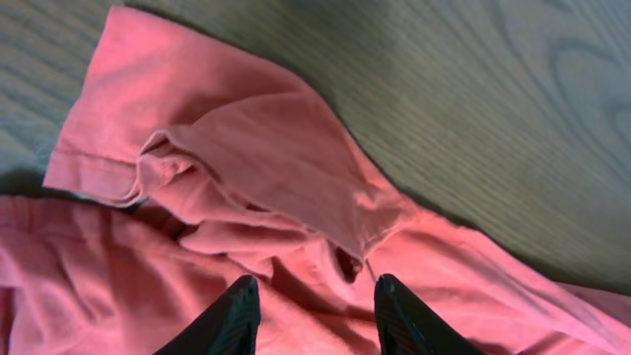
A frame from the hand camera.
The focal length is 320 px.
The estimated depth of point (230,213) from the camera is 16.6 cm.
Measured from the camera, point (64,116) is 16.2 cm away.
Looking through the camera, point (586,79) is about 30.2 cm away.
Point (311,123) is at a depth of 20.4 cm.
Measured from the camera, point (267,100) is 19.0 cm away.
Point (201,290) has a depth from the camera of 17.0 cm.
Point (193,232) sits 17.4 cm from the camera.
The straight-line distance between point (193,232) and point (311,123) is 9.5 cm.
